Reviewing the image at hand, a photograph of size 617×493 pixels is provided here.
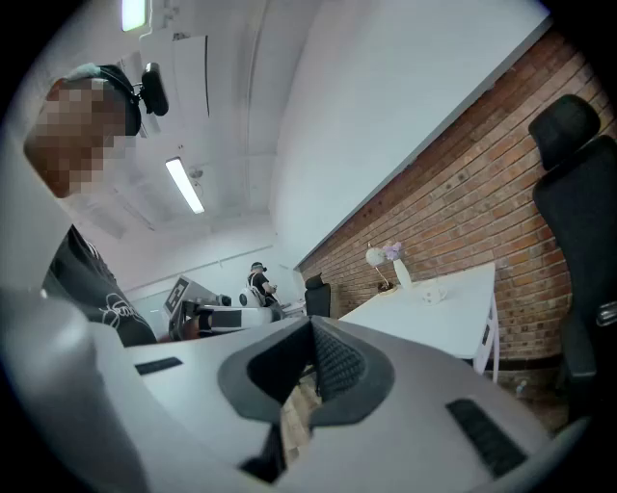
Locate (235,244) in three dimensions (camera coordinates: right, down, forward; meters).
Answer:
(-1.739, -0.048, 3.176)

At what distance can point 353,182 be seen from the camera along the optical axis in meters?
0.994

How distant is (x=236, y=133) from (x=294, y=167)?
990mm

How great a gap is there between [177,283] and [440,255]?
1.111m

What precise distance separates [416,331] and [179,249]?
13.653 feet

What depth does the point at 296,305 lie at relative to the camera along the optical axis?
2369 millimetres

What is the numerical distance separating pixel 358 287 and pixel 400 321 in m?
1.004

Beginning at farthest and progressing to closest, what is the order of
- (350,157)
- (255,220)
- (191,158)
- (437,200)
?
(255,220), (191,158), (350,157), (437,200)

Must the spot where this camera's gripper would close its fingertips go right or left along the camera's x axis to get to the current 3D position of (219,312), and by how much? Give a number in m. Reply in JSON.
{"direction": "left", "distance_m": 0.103}

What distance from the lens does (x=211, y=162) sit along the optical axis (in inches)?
71.98

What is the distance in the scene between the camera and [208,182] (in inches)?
84.86

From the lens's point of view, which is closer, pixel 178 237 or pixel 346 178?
pixel 346 178

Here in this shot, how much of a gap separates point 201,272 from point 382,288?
3416 mm

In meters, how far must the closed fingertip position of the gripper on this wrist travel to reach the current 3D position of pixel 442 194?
0.937

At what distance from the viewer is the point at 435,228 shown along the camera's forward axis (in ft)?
2.272

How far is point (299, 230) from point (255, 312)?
2.042 metres

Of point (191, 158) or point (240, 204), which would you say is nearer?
point (191, 158)

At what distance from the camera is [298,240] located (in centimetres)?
233.0

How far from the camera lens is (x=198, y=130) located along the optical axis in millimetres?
1295

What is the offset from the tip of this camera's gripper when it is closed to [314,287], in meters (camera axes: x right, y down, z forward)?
(0.061, 0.455, 1.639)

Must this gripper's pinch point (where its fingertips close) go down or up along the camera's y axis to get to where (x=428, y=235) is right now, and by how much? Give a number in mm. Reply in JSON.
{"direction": "up", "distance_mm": 118}

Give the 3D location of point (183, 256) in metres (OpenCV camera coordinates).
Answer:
(-2.913, 0.241, 2.727)

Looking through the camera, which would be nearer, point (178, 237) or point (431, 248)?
point (431, 248)

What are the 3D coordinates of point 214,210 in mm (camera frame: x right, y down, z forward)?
(-2175, -813, 2912)

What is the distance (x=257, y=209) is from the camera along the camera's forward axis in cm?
352.9

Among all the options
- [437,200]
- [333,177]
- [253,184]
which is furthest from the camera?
[253,184]

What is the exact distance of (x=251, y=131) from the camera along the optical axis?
1.655 m
